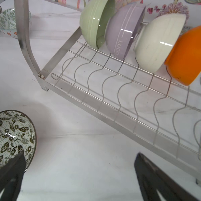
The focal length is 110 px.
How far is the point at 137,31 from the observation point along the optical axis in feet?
0.938

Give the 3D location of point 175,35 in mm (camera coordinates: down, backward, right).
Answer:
(-107, -223, 129)

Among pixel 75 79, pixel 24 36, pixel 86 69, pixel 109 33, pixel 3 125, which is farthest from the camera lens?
pixel 86 69

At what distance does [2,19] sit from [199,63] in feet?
1.809

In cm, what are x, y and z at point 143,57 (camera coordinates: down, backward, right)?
(-8.8, -26.0, 8.9)

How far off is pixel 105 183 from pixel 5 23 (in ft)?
1.777

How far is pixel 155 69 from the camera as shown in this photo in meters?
0.263

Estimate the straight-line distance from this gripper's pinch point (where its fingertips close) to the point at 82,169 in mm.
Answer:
160

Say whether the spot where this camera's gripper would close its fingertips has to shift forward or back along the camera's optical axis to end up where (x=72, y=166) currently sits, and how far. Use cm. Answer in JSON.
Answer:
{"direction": "forward", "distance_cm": 13.4}

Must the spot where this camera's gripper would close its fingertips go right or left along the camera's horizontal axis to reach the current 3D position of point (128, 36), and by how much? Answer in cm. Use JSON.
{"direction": "right", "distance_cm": 7.5}

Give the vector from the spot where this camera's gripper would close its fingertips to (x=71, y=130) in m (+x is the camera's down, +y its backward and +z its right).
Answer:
(0.019, -0.161, -0.050)

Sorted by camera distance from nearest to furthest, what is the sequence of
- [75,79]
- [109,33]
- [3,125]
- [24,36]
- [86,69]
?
[24,36], [3,125], [109,33], [75,79], [86,69]

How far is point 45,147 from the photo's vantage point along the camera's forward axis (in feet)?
0.763

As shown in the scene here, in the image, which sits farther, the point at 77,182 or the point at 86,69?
the point at 86,69

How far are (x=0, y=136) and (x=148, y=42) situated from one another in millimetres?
358

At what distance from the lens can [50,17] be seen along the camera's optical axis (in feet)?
1.367

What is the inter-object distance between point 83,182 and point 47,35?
1.418 ft

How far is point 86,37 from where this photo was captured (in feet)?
0.899

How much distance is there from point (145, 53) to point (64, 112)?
0.721 ft

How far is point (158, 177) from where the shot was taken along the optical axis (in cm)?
7.8

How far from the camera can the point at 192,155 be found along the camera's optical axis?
27.6 cm

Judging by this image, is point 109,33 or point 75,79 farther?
point 75,79

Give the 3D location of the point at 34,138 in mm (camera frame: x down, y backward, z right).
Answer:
(72, -207, -132)

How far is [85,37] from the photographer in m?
0.278

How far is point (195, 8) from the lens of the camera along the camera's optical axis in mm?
395

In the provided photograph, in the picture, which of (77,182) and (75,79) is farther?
(75,79)

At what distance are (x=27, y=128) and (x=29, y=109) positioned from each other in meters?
0.056
